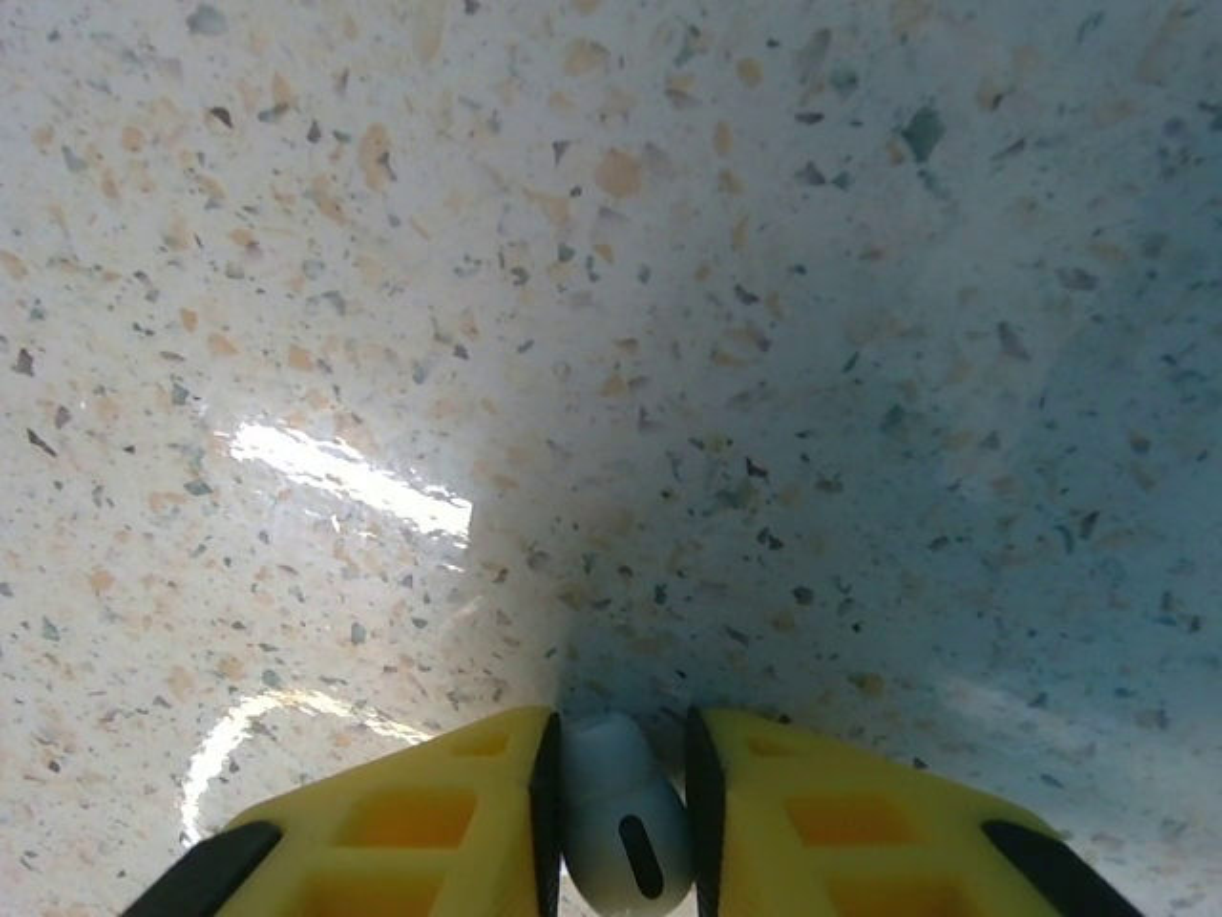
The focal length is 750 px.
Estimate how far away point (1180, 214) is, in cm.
6.4
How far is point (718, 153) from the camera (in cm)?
6.8
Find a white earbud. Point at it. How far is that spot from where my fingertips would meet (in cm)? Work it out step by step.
Where the fingertips would meet: pixel (624, 744), depth ≈ 9.3 cm
White earbud: pixel (625, 816), depth ≈ 8.2 cm
Forward = object depth - fingertip depth = 8.2 - 9.3 = -1.1 cm
Right of the fingertips ≈ 0.0 cm
Down from the fingertips ≈ 0.4 cm
Distance = √(forward² + right² + down²) = √((-1.1)² + 0.0² + 0.4²) = 1.2 cm
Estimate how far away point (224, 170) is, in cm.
7.5
